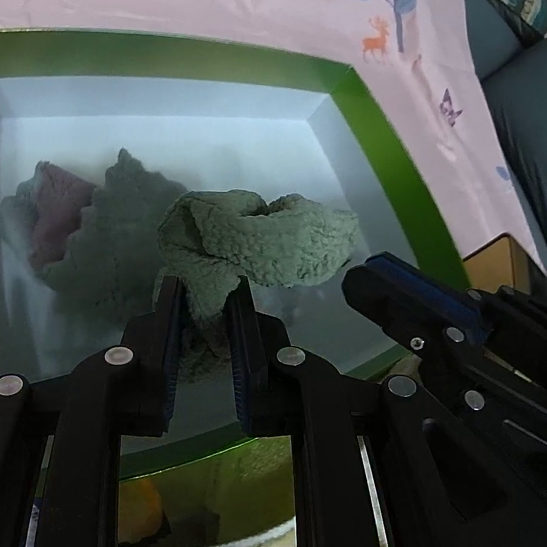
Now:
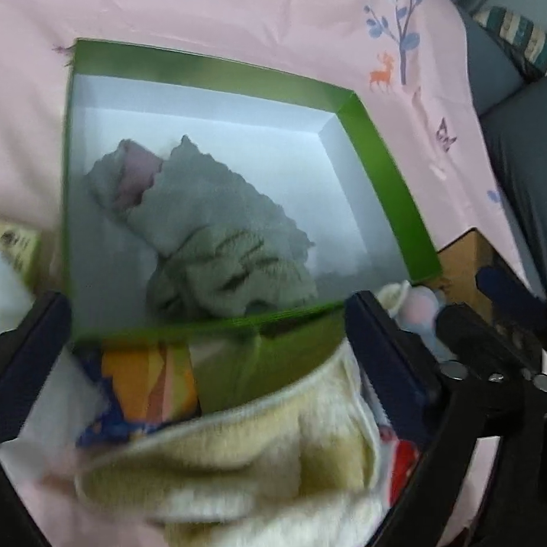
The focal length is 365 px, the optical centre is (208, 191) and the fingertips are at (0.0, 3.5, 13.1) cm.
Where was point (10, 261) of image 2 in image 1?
out of view
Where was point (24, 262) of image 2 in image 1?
out of view
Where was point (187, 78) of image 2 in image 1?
[132, 66]
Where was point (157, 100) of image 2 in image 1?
[93, 99]
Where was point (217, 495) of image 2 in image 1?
out of view
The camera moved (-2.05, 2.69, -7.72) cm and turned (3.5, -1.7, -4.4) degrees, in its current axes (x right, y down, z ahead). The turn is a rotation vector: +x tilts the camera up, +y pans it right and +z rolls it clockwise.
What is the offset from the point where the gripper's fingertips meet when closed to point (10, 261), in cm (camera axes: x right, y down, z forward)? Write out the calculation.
Same point in image 1: out of view, so can't triangulate
Estimated depth ≈ 15.7 cm
Right of the camera ≈ -9.6 cm
Down from the camera ≈ 3.4 cm
Offset = (right, down, depth) - fingertips = (-9.6, 3.4, 15.7) - (0.0, 3.5, 13.1) = (-9.6, -0.1, 2.6) cm
If I closed now, would that point be between the fingertips? no
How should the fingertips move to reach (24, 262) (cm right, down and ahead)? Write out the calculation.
Same point in image 1: out of view, so can't triangulate
Estimated depth ≈ 16.2 cm
Right of the camera ≈ -9.1 cm
Down from the camera ≈ 3.5 cm
Offset = (right, down, depth) - fingertips = (-9.1, 3.5, 16.2) - (0.0, 3.5, 13.1) = (-9.1, 0.0, 3.1) cm
If I closed now, would that point be between the fingertips? no
